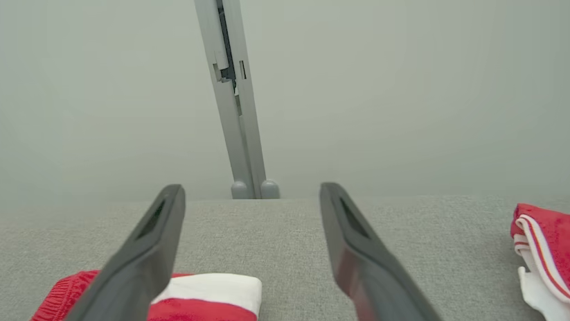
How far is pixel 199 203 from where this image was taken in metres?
0.475

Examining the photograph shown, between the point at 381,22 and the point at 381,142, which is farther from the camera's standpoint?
the point at 381,142

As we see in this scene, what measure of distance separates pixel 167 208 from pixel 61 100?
2.701ft

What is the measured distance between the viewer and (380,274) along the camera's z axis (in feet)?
0.259

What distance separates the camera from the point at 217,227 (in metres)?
0.395

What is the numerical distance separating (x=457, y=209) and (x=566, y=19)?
1.293 feet

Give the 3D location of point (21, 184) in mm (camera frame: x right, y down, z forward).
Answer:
(-750, 69, 882)

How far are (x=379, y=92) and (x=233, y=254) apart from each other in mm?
431

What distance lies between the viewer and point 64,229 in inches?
16.72

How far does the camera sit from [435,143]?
67.5cm

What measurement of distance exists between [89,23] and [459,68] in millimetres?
695

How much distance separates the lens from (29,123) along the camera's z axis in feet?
2.570

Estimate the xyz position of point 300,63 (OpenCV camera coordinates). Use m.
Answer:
(0.027, -0.177, 0.638)

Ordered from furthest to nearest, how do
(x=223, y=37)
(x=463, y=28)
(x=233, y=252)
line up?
(x=223, y=37) → (x=463, y=28) → (x=233, y=252)

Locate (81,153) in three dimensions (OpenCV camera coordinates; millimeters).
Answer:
(-510, -18, 803)

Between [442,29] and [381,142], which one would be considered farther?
[381,142]

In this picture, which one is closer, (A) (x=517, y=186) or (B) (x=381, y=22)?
(B) (x=381, y=22)

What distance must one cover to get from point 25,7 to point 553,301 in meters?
0.927

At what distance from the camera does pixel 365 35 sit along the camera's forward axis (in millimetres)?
604

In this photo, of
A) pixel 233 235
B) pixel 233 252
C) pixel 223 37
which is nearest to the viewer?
pixel 233 252

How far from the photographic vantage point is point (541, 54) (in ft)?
1.923

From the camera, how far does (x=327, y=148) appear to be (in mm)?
709

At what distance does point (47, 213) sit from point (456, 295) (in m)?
0.533
